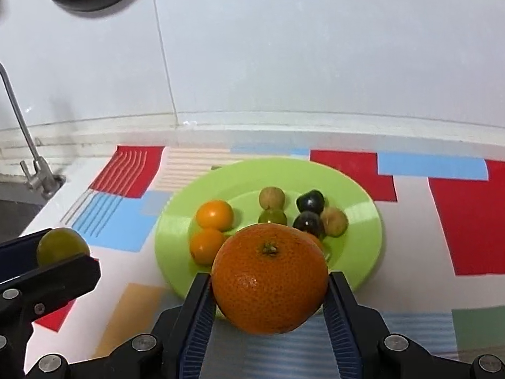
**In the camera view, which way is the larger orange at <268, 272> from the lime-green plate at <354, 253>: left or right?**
left

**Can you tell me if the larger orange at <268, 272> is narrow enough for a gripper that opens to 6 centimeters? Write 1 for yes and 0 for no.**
1

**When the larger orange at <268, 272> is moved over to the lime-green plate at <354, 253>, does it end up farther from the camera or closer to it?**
farther

